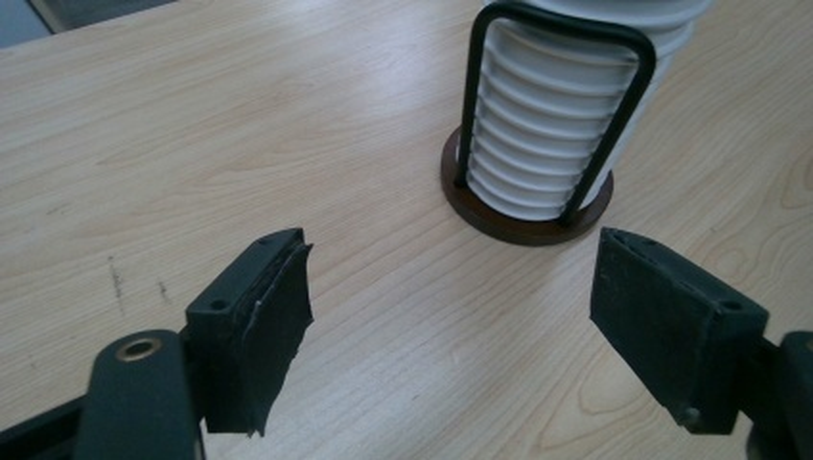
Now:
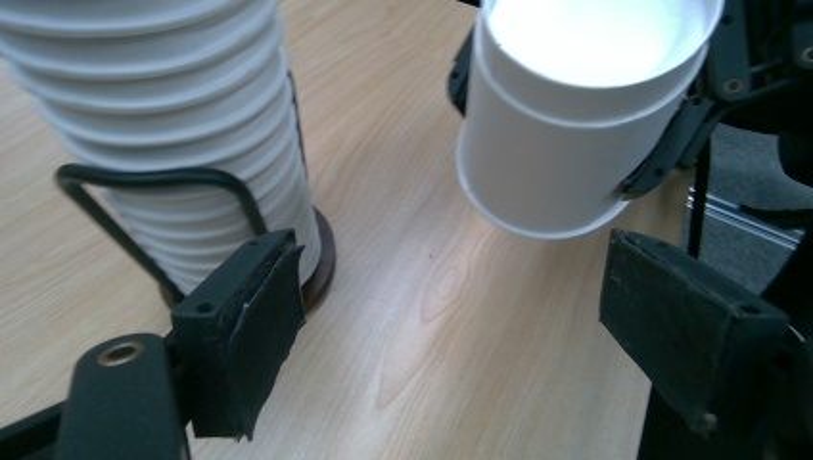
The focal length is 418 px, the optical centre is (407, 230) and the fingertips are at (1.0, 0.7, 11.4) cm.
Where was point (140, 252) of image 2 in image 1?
[471, 121]
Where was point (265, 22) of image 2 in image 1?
out of view
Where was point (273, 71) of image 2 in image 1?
out of view
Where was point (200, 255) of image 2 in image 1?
[536, 135]
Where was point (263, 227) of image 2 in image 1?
[625, 121]
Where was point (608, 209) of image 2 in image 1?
out of view
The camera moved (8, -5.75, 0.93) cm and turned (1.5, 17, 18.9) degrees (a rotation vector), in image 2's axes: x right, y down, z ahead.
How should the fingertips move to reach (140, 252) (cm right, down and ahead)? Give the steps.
Match in image 1: (471, 121)
Lens distortion: small
With the camera's turn undone = (471, 121) rotated by (-1.5, -17, -18.9) degrees = (311, 137)
Shift in x = 311 - 140 = 171 px
Pixels from centre = 311 - 407 = -96 px
Depth = (focal length · move right - pixels from centre · move ahead) / shift = (418 · 8 - (-96) · 0.93) / 171 = (3344 - (-89.28)) / 171 = 3433.28 / 171 = 20.1 cm
Right of the camera = (x - centre x) · depth / focal length = (140 - 407) · 20.1 / 418 = -12.8 cm
Down from the camera = (y - centre y) · depth / focal length = (252 - 230) · 20.1 / 418 = 1.1 cm
From the fingertips = (right, down, depth) - fingertips = (-12.8, 1.1, 20.1) - (1.0, 0.7, 11.4) = (-13.8, 0.4, 8.7) cm
Between the fingers? no
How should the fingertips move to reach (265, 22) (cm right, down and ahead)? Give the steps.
Match in image 1: out of view, so can't triangulate
Estimated depth ≈ 13.9 cm
Right of the camera = (x - centre x) · depth / focal length = (265 - 407) · 13.9 / 418 = -4.7 cm
Down from the camera = (y - centre y) · depth / focal length = (22 - 230) · 13.9 / 418 = -6.9 cm
From the fingertips = (right, down, depth) - fingertips = (-4.7, -6.9, 13.9) - (1.0, 0.7, 11.4) = (-5.7, -7.6, 2.5) cm
Between the fingers? no
